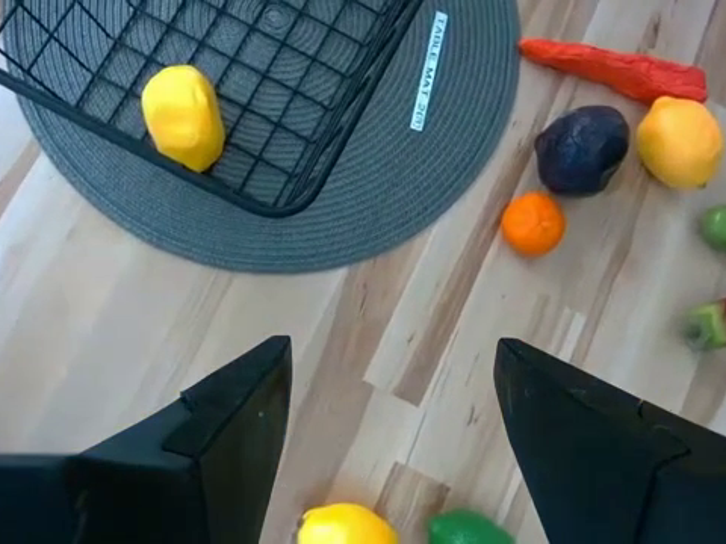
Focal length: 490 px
1. How far in the gripper's pointing direction does the dark purple round vegetable at pixel x=583, y=144 lie beyond the fingertips?
a. 23.2 centimetres b. 42.4 centimetres c. 140.8 centimetres d. 77.2 centimetres
a
2. fingers -> the small yellow toy lemon at pixel x=679, y=130: lateral, vertical, depth?
a. 21.4 centimetres left; 3.5 centimetres up; 25.9 centimetres forward b. 21.4 centimetres left; 3.5 centimetres down; 25.9 centimetres forward c. 21.4 centimetres right; 3.5 centimetres up; 25.9 centimetres forward d. 21.4 centimetres right; 3.5 centimetres down; 25.9 centimetres forward
c
3. Please state the horizontal and vertical adjustment that aligns the gripper's axis with the dark purple round vegetable at pixel x=583, y=144.
a. 13.5 centimetres right; 2.8 centimetres up b. 13.5 centimetres right; 2.8 centimetres down c. 13.5 centimetres left; 2.8 centimetres down d. 13.5 centimetres left; 2.8 centimetres up
a
